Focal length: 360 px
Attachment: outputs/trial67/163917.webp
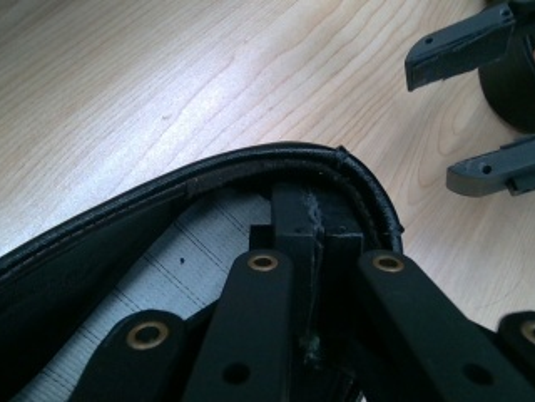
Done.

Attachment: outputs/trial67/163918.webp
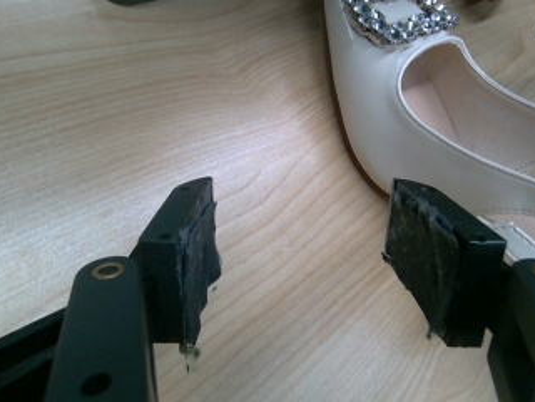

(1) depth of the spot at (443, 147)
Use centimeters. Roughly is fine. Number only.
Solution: 15
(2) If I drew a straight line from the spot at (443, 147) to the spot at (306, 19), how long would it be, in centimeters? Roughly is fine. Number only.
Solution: 11
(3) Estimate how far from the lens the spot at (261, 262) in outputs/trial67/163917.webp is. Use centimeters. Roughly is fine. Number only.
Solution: 8
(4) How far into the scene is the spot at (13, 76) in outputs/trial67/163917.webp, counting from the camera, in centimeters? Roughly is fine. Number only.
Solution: 16
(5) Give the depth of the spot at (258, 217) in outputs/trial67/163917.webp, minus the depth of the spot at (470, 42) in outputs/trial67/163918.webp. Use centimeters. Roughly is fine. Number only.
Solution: -10
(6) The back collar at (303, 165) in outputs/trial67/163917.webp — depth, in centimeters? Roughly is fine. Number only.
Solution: 12
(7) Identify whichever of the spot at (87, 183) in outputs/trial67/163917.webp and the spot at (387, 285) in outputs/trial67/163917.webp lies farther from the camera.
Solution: spot at (87, 183) in outputs/trial67/163917.webp
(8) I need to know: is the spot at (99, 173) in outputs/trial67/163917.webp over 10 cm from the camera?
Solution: yes
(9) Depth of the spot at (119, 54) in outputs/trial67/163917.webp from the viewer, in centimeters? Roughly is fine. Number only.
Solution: 18
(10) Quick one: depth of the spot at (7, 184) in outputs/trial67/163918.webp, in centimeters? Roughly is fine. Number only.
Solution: 12
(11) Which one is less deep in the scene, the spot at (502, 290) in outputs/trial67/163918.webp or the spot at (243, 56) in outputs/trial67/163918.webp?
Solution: spot at (502, 290) in outputs/trial67/163918.webp
